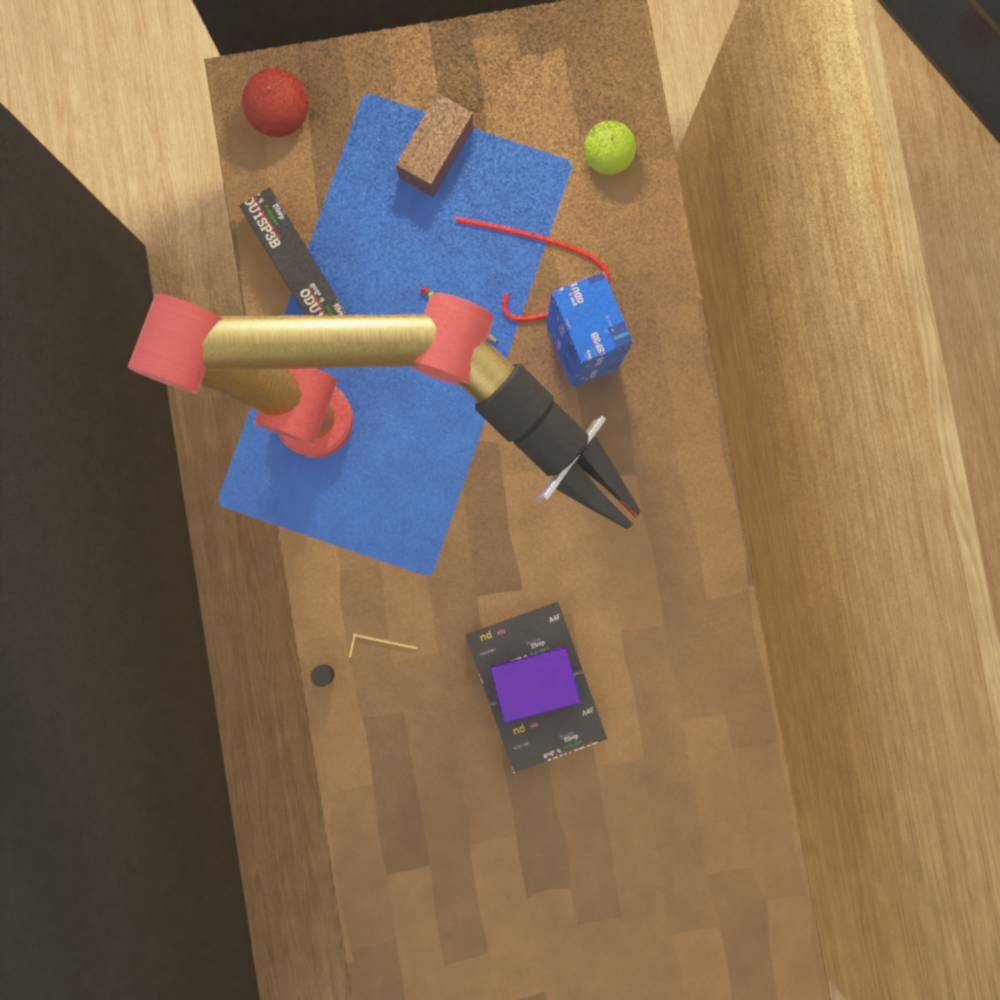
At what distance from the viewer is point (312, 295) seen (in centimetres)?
157.7

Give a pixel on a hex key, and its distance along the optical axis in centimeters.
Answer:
(377, 640), 158.6 centimeters

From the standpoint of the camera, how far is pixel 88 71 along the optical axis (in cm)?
242.0

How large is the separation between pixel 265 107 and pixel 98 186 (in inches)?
38.20

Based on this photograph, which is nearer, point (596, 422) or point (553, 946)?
point (596, 422)

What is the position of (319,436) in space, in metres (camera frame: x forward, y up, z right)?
(1.560, 0.078, -0.223)

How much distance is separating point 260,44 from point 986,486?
1509 mm

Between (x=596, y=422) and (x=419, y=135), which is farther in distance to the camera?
(x=419, y=135)

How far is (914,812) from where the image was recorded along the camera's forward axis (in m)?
1.594

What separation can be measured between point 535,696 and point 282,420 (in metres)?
0.451

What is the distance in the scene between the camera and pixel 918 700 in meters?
1.504

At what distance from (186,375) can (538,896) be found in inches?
30.60

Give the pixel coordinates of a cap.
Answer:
(322, 675)

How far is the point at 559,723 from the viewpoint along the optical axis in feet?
5.105

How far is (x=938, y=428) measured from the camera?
1298 millimetres

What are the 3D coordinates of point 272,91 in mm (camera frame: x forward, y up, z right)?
(1561, 505, -281)

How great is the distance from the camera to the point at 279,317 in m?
1.304

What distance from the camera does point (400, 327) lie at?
1.330 metres

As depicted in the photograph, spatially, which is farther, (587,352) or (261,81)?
(261,81)
